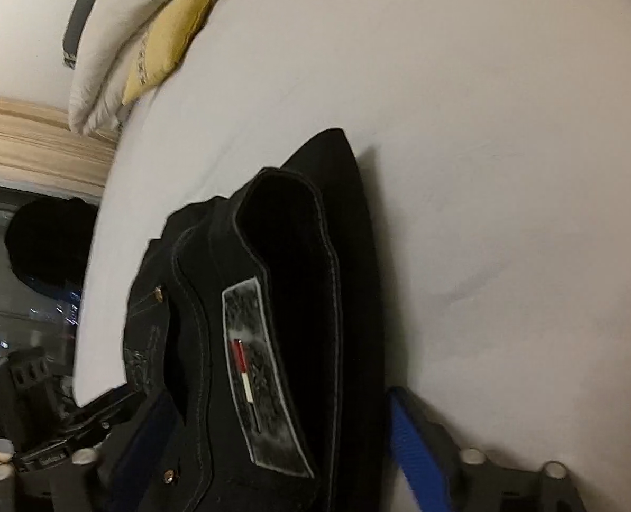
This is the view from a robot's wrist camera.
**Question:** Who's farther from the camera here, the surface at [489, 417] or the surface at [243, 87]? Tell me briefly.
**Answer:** It's the surface at [243, 87].

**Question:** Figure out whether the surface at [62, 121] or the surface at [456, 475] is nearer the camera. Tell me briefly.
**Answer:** The nearer one is the surface at [456, 475].

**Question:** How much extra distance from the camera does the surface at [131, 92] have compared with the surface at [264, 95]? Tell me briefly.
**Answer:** The surface at [131, 92] is 71.1 centimetres farther back.

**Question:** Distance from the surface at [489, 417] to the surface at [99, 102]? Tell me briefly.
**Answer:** ~206.8 centimetres

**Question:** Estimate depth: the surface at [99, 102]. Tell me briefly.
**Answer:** 141.2 centimetres, roughly.

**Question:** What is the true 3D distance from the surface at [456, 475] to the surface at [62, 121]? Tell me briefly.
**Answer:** About 307.6 centimetres, straight-line.

